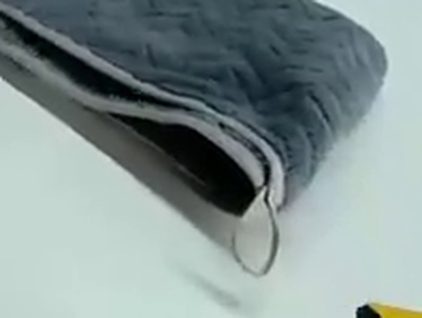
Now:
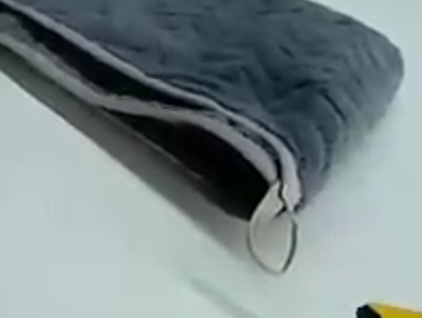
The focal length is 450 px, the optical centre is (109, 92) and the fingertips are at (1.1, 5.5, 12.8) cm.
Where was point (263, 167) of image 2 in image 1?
[251, 170]
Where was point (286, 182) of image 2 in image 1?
[272, 185]
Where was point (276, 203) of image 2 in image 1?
[262, 207]
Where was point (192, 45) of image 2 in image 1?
[181, 47]
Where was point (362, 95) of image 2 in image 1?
[347, 95]
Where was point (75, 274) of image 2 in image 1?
[67, 267]
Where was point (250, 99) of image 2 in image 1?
[239, 99]
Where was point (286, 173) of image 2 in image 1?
[273, 176]
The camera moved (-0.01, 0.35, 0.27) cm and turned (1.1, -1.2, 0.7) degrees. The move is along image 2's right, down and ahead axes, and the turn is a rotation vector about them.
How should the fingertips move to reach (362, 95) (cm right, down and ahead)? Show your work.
In image 1: (347, 95)
Lens distortion: too large to triangulate
Depth by eye ≈ 20.4 cm
Right of the camera ≈ 12.9 cm
Down from the camera ≈ 0.1 cm
From the fingertips = (right, down, depth) − fingertips = (12.9, 0.1, 20.4) − (1.1, 5.5, 12.8) = (11.8, -5.4, 7.6) cm
Would the fingertips close on that exact spot? no
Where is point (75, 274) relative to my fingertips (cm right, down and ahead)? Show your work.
In image 1: (67, 267)
Lens distortion: too large to triangulate
Depth by eye ≈ 17.4 cm
Right of the camera ≈ -1.4 cm
Down from the camera ≈ 7.4 cm
From the fingertips = (right, down, depth) − fingertips = (-1.4, 7.4, 17.4) − (1.1, 5.5, 12.8) = (-2.5, 1.9, 4.6) cm
Would the fingertips close on that exact spot? no
